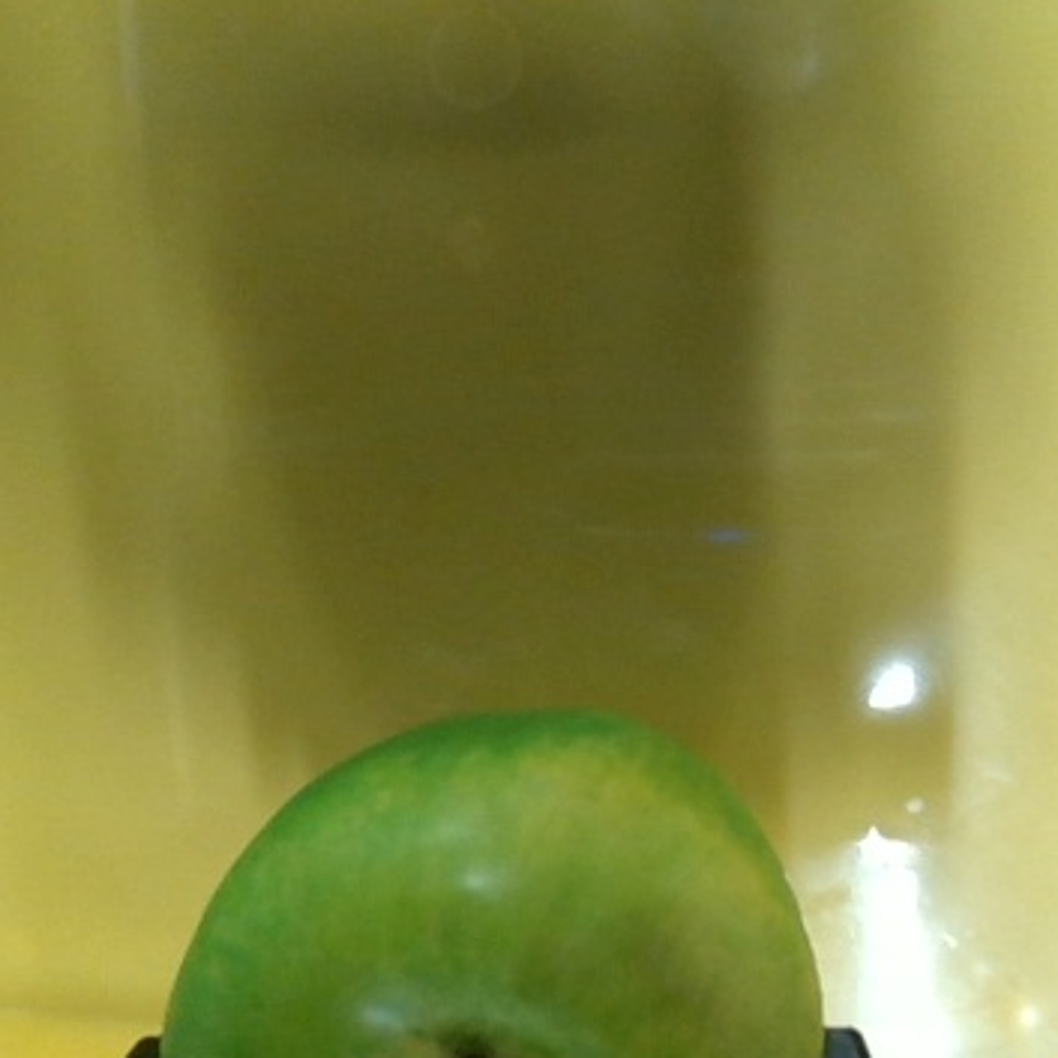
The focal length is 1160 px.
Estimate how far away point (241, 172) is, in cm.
19.1
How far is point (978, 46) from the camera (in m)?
0.17
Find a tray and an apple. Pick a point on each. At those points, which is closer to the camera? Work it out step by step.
Tray: pixel (226, 352), depth ≈ 19.6 cm
Apple: pixel (493, 1026), depth ≈ 11.7 cm
Depths: 11.7 < 19.6
Closer: apple
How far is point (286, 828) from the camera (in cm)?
12.9
